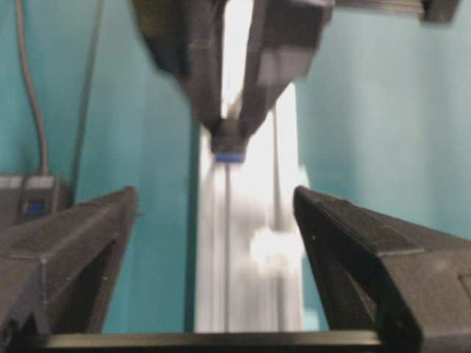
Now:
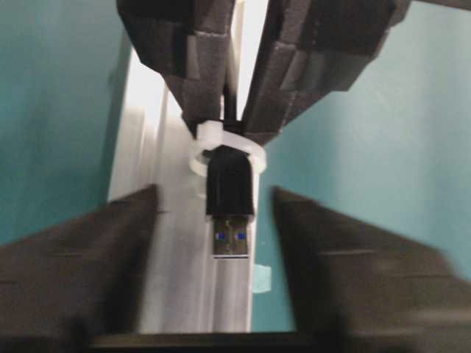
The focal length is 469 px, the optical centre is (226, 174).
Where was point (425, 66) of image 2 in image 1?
[426, 143]
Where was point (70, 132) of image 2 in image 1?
[161, 227]
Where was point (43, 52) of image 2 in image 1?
[135, 168]
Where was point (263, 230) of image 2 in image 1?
[310, 289]
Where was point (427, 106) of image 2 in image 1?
[430, 176]
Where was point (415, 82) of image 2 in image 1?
[419, 158]
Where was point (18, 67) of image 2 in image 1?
[119, 181]
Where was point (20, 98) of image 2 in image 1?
hidden
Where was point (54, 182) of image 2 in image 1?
[155, 265]
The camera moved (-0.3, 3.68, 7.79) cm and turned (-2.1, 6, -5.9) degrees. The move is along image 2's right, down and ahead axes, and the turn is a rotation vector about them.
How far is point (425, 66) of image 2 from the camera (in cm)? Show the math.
In image 1: (426, 143)
Lens distortion: small
Corrected for the turn = (426, 143) rotated by (2.1, -6, 5.9) degrees = (374, 145)
Parallax in y = 145 - 66 = 79 px
Pixels from centre = 145 - 174 = -29 px
Depth = (focal length * move down - pixels from centre * move ahead) / parallax = (469 * 3.68 - (-29) * 7.79) / 79 = (1725.92 - (-225.91)) / 79 = 1951.83 / 79 = 24.7 cm
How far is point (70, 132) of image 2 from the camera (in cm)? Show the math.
In image 1: (161, 227)
Lens distortion: small
Corrected for the turn = (161, 227) rotated by (2.1, -6, 5.9) degrees = (106, 201)
Parallax in y = 201 - 132 = 69 px
Pixels from centre = 201 - 174 = 27 px
Depth = (focal length * move down - pixels from centre * move ahead) / parallax = (469 * 3.68 - 27 * 7.79) / 69 = (1725.92 - 210.33) / 69 = 1515.59 / 69 = 22.0 cm
